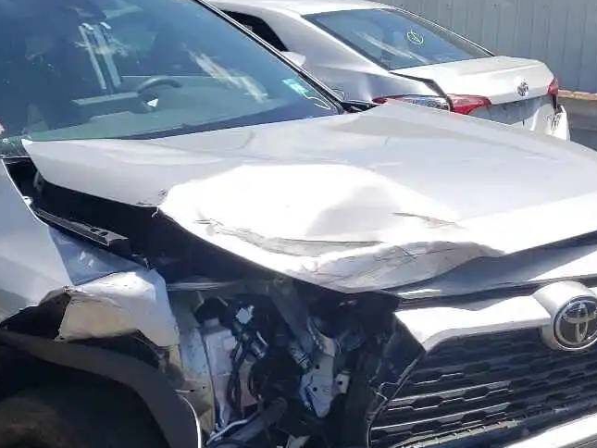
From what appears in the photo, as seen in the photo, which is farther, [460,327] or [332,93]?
[332,93]

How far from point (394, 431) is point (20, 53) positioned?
6.06ft

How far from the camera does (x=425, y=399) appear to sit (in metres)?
3.03

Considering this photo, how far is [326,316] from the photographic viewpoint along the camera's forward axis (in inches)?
119

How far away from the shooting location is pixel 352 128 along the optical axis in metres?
4.10

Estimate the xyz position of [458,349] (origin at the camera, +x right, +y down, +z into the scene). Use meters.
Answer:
(0.39, 0.31, 3.05)

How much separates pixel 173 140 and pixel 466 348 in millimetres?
1193

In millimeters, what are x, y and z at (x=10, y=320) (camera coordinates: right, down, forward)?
(-759, 255, 3118)

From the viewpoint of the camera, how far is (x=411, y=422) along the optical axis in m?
3.03

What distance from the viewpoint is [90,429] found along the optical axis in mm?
2994

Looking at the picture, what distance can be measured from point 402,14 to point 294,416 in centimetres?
691

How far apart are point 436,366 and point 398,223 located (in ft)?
1.21

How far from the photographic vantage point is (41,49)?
4022 millimetres

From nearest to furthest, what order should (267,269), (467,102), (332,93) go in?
(267,269) < (332,93) < (467,102)

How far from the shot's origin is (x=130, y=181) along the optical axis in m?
3.16

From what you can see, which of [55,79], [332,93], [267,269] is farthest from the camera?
[332,93]

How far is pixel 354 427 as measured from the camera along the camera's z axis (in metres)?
2.95

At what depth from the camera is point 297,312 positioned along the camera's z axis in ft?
9.93

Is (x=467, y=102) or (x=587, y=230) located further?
(x=467, y=102)

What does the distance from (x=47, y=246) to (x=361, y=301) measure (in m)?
0.84

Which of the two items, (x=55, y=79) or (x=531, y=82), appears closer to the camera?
(x=55, y=79)

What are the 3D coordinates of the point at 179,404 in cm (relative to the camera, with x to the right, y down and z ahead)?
(-28, 43, 283)

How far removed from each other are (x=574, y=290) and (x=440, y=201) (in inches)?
16.0
